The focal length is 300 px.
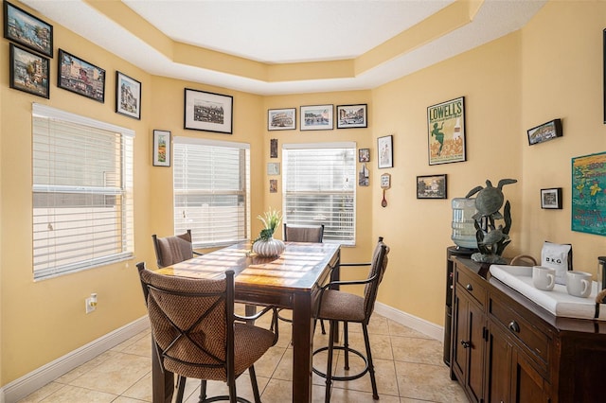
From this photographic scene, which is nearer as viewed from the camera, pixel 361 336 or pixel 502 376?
pixel 502 376

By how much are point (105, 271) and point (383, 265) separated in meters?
2.46

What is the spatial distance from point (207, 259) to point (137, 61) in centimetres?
216

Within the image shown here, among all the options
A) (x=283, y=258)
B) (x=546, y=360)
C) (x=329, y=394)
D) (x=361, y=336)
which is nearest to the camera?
(x=546, y=360)

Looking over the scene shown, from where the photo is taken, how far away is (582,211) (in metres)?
1.64

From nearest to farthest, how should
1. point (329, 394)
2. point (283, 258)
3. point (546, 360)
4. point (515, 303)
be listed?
point (546, 360), point (515, 303), point (329, 394), point (283, 258)

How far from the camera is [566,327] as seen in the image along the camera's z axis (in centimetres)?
101

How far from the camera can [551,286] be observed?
126 centimetres

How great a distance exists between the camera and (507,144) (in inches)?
97.3

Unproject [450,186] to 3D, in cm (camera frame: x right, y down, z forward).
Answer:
(142, -14, 288)

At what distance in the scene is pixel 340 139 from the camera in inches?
149

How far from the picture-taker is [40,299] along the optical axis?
2180 mm

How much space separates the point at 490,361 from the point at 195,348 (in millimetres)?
1541

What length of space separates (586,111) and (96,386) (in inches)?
142

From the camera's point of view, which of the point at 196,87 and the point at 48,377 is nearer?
the point at 48,377

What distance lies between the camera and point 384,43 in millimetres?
2980

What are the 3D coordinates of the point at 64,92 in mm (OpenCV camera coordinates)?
(-1881, -864, 2361)

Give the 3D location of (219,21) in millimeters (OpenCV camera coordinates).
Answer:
(-737, -1586, 2629)

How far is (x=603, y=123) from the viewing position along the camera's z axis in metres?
1.51

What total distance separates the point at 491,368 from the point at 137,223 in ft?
10.5

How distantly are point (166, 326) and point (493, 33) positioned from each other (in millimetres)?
3133

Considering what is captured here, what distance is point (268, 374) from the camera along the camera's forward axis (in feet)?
7.68
